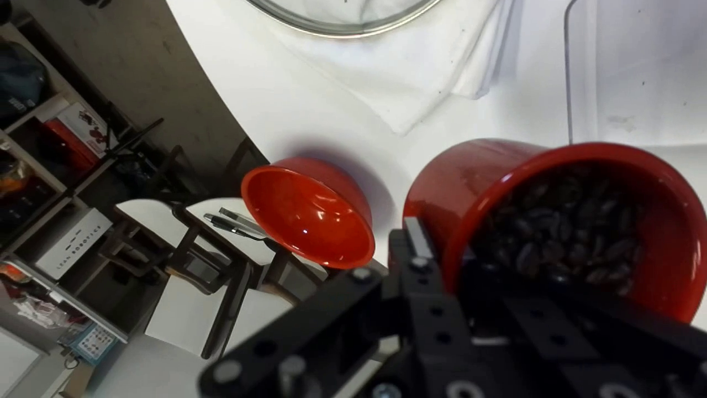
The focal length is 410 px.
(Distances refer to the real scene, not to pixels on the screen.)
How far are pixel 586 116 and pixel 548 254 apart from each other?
0.173m

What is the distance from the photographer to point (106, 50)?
6.434 ft

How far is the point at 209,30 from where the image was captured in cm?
38.8

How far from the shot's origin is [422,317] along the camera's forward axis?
0.315 feet

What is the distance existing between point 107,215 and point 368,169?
2.307 meters

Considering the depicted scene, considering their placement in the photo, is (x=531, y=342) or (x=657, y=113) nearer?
(x=531, y=342)

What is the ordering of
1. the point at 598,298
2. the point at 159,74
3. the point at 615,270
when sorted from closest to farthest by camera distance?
1. the point at 598,298
2. the point at 615,270
3. the point at 159,74

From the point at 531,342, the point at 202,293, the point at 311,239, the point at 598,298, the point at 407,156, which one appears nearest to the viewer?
the point at 531,342

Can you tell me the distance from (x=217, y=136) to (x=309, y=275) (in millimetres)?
1168

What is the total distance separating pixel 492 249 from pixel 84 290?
258.1 centimetres

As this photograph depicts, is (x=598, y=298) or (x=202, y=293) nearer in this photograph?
(x=598, y=298)

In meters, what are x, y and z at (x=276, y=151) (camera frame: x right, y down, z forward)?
(-0.092, -0.056, 0.482)

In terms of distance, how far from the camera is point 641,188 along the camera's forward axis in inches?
6.11

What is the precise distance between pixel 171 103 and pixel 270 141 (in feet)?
6.025

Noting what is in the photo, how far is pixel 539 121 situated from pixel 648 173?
178 mm

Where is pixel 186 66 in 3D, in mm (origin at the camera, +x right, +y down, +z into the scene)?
(-739, -591, 1802)

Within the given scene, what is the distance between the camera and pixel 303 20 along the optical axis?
322mm

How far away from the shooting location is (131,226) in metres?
2.014

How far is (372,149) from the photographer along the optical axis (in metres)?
0.404

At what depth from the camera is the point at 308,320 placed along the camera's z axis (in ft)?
0.326

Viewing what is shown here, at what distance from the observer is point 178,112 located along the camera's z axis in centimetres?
208.8

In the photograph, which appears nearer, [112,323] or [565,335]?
[565,335]

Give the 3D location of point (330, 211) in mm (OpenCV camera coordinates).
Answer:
(-28, 16, 492)
